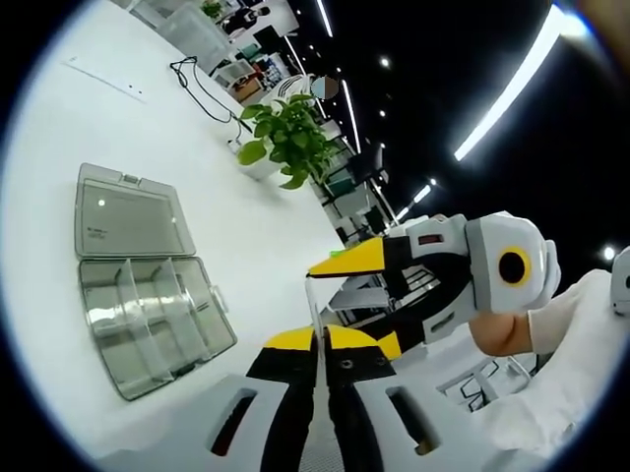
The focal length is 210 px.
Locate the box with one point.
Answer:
(149, 315)

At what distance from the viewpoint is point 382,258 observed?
0.122 metres

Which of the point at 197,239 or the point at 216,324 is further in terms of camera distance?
the point at 197,239

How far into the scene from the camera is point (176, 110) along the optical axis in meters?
0.358

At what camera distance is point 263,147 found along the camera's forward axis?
0.547 metres

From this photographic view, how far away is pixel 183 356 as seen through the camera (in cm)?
16.2

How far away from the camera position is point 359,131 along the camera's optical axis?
5.154 meters

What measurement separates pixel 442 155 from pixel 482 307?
4020 mm

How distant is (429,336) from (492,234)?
8.6 centimetres

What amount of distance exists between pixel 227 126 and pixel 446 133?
3.481m

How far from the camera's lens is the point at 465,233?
135 millimetres

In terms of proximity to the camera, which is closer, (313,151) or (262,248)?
(262,248)

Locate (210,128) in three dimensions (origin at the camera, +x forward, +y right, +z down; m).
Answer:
(0.505, -0.332, -0.322)

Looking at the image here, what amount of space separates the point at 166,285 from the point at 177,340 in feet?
0.222

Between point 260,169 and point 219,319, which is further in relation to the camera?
point 260,169

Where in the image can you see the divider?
(312, 300)

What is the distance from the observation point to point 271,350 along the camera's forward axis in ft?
0.251

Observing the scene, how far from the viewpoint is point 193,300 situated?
217mm

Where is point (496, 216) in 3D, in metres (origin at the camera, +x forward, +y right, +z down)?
(0.106, 0.124, -0.013)
